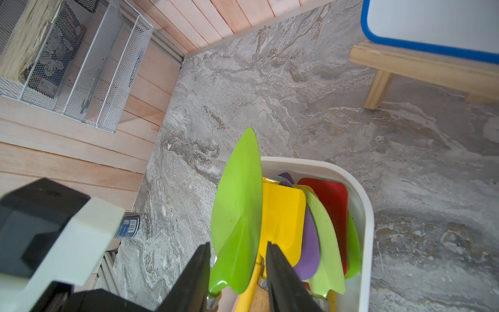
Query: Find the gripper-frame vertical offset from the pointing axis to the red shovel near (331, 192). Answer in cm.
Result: It's 3.9cm down.
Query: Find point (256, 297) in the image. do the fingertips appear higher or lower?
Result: In the image, the fingertips appear higher than point (256, 297).
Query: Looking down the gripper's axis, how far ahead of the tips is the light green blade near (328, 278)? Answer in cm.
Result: Close to 3.9cm.
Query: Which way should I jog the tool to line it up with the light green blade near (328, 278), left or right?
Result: Right for the light green blade near (328, 278).
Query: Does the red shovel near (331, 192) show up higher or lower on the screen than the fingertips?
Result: The red shovel near (331, 192) is higher in the photo.
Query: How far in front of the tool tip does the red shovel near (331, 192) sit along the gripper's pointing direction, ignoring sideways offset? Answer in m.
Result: It's 0.100m.
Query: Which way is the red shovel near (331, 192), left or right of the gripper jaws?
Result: I'm going with right.
